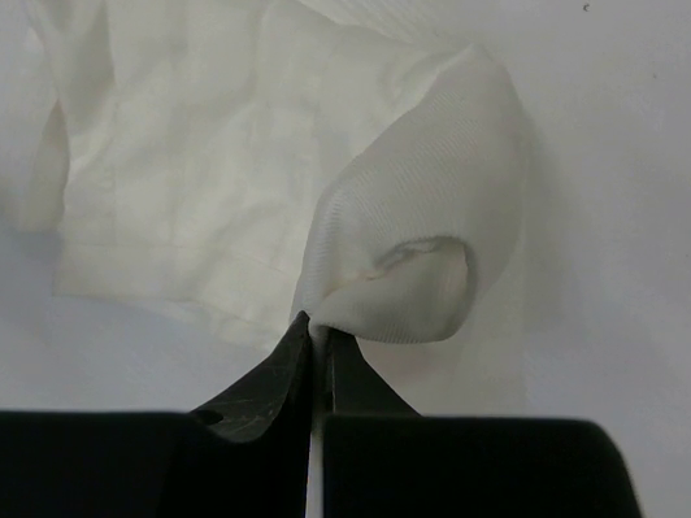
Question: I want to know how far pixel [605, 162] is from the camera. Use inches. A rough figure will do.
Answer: The camera is 11 in from pixel [605, 162].

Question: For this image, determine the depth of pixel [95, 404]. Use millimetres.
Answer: Depth: 353 mm.

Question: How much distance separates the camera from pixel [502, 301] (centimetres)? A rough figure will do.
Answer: I'd say 31 cm.

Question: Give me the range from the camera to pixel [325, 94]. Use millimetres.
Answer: The depth is 277 mm.

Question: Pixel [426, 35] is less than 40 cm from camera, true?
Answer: yes

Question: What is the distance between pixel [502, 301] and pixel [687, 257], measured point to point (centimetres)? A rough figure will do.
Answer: Roughly 11 cm in a straight line.

